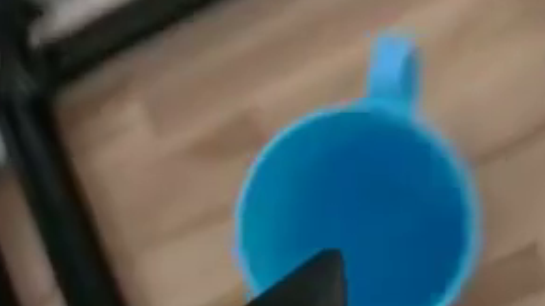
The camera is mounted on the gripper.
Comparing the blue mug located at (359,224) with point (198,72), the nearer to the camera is the blue mug located at (359,224).
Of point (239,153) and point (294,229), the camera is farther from point (239,153).
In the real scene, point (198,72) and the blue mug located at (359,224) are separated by 125mm, point to point.
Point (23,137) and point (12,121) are 11mm apart.
